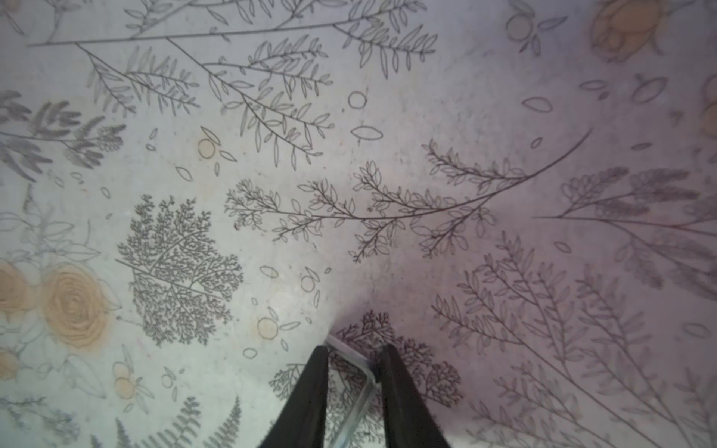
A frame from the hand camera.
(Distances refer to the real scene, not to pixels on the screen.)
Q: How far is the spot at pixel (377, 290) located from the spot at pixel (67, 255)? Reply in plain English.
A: That's roughly 14.4 centimetres.
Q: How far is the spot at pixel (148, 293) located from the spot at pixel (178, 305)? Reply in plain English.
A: That's roughly 1.6 centimetres.
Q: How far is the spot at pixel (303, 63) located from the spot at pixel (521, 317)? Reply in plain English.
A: That's roughly 11.6 centimetres.
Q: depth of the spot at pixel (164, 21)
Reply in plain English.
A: Estimated at 9.8 centimetres.
